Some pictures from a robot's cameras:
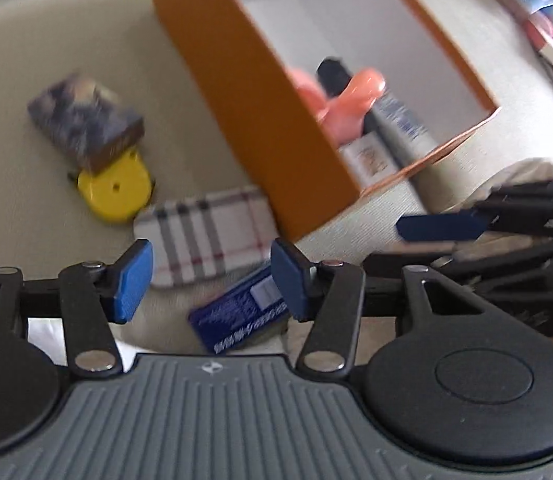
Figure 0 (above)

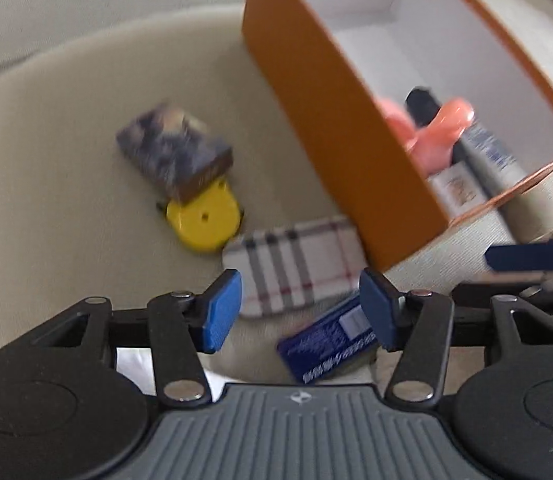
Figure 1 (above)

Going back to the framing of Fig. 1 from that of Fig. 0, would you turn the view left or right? left
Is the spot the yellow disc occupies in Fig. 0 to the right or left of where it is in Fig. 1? left
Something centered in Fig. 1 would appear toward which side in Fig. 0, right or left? left
